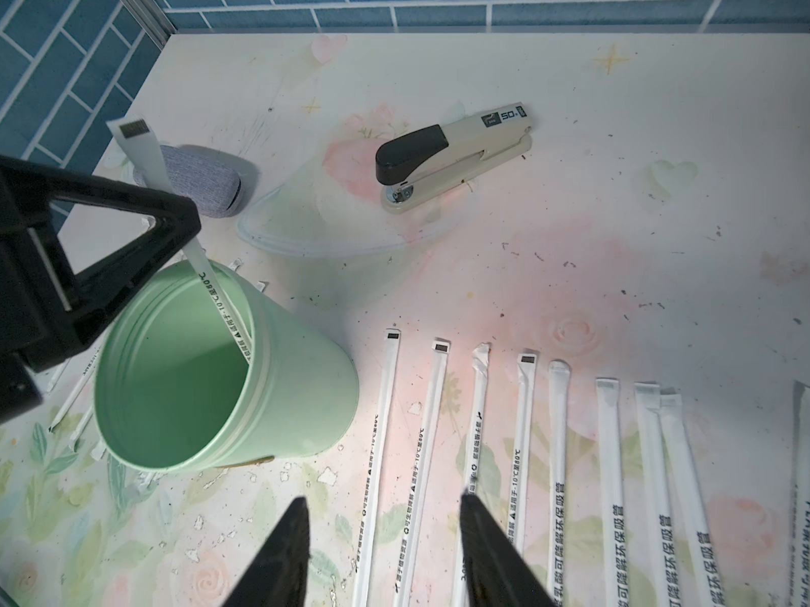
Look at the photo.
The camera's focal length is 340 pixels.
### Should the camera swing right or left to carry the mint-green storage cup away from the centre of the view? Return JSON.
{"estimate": "right"}

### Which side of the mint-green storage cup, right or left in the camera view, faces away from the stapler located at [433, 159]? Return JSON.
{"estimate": "left"}

